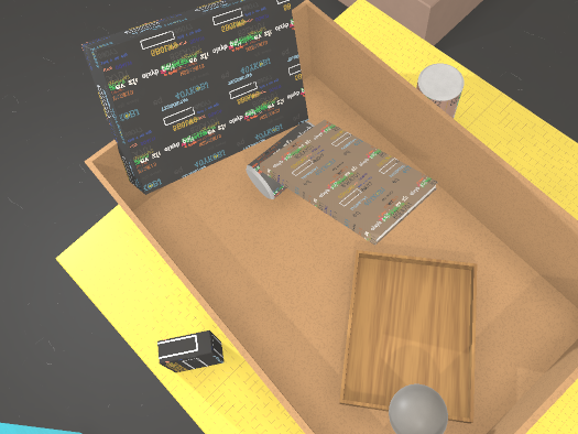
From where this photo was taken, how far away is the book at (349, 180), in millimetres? 791 mm or so.
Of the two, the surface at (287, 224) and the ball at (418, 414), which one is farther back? I'd go with the surface at (287, 224).
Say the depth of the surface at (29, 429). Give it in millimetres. That's 1259 mm.
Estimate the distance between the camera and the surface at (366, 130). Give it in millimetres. Its depth is about 952 mm.
